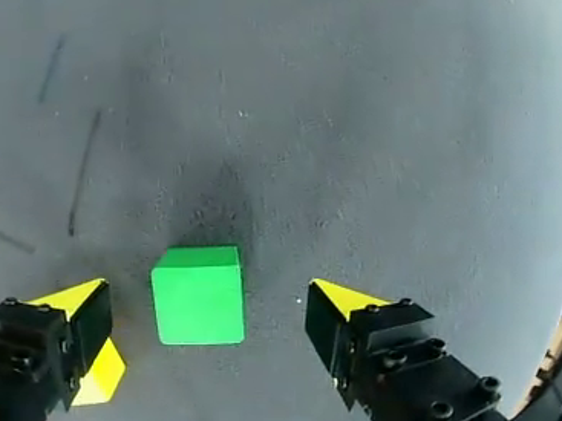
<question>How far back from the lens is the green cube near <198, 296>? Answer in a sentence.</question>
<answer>That's 0.102 m.</answer>
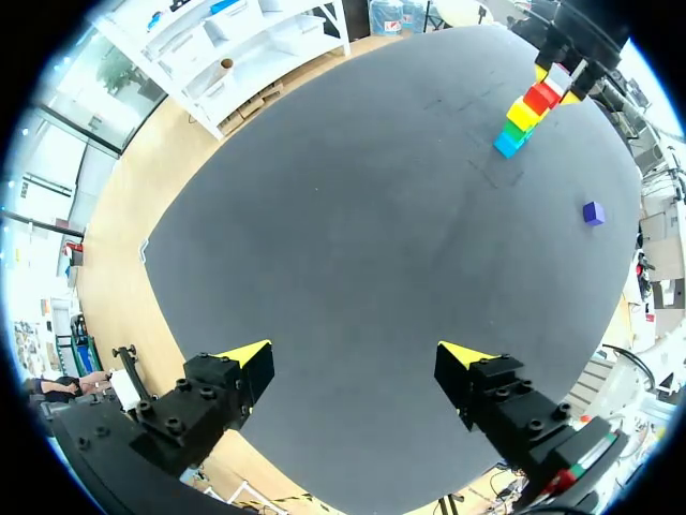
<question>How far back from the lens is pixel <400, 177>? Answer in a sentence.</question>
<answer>That's 0.254 m.</answer>
